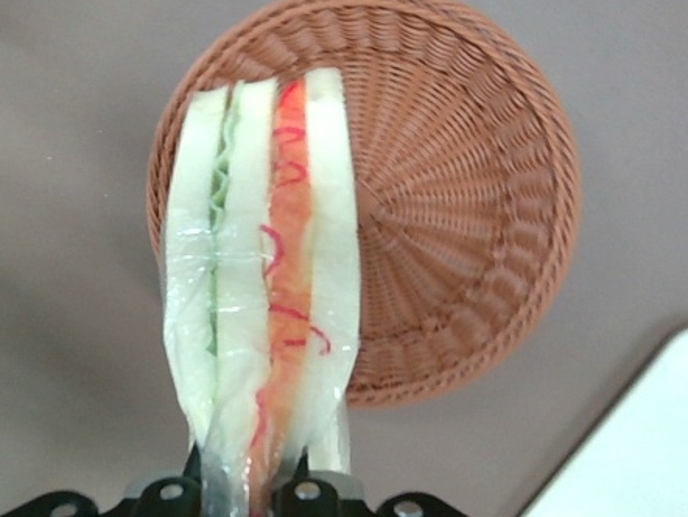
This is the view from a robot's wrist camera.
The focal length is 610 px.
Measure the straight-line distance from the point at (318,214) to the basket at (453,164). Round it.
12 inches.

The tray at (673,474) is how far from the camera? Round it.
20 inches.

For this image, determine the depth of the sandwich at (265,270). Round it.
6 inches.

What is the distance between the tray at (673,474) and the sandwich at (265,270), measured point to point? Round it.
20 inches.

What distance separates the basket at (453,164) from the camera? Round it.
17 inches.

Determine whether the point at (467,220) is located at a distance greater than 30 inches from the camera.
No.

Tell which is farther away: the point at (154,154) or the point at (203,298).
The point at (154,154).

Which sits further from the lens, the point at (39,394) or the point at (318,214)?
The point at (39,394).

